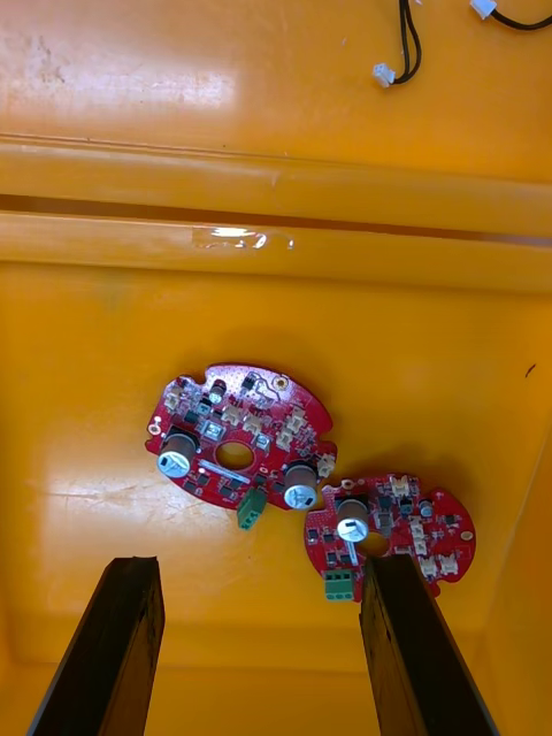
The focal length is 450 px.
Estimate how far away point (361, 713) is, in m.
0.283
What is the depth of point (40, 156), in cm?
13.0
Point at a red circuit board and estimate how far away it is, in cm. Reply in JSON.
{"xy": [276, 420], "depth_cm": 21.7}
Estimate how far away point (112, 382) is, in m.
0.224
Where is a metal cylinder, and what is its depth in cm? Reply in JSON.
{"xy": [351, 520], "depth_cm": 22.5}
